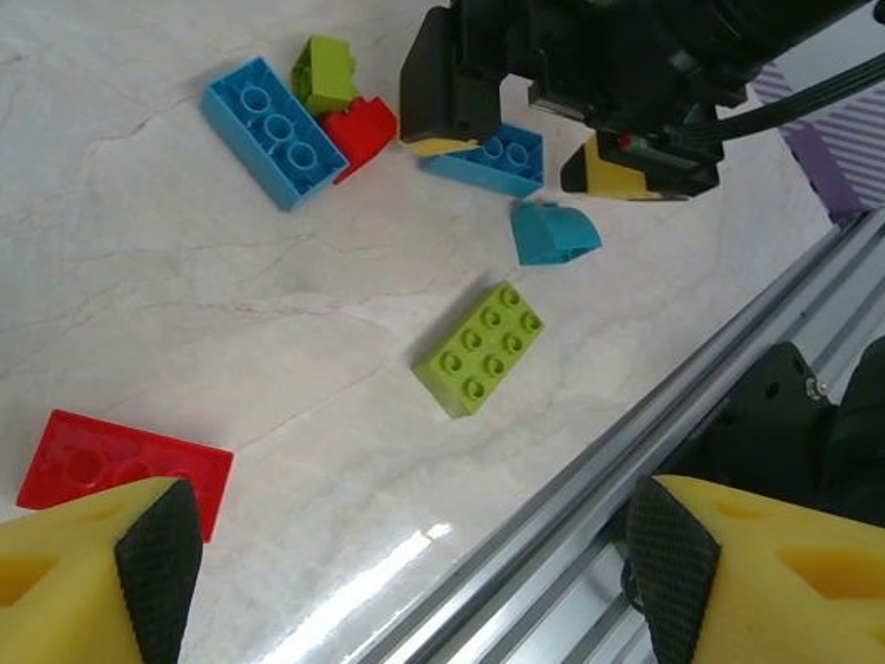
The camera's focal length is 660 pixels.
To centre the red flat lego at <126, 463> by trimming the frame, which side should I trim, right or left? right
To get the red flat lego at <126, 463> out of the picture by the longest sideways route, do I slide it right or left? right
